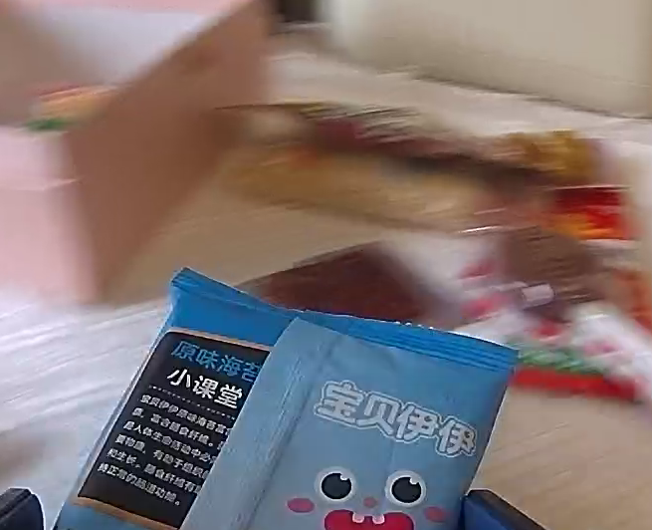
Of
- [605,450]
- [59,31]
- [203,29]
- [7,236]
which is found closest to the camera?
[605,450]

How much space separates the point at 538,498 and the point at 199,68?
22.3 centimetres

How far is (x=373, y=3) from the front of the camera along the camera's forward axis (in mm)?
438

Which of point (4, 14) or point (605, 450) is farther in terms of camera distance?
point (4, 14)

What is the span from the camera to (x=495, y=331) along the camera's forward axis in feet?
0.824

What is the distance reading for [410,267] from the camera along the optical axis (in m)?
0.285

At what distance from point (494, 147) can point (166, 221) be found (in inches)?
6.30

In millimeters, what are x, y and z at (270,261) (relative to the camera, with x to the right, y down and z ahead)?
(-21, -1, 286)

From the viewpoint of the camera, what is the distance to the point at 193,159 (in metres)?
0.320

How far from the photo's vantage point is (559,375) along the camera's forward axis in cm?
23.4

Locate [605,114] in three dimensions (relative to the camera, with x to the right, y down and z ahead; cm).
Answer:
(17.0, -9.3, 42.3)

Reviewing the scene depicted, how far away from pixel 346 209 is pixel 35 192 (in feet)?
0.430

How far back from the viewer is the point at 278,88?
17.04 inches

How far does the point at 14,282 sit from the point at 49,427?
71 millimetres

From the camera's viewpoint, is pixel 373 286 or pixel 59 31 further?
pixel 59 31

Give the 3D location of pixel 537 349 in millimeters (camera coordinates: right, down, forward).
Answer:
(71, 27, 242)

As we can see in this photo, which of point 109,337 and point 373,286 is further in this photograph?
point 373,286

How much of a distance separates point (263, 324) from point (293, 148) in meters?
0.183

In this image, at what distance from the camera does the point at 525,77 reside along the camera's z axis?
43.0cm

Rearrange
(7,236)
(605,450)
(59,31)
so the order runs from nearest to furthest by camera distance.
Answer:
(605,450)
(7,236)
(59,31)

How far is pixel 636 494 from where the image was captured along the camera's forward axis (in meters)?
0.198

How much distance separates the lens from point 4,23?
1.365 ft

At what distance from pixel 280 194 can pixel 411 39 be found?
182 mm
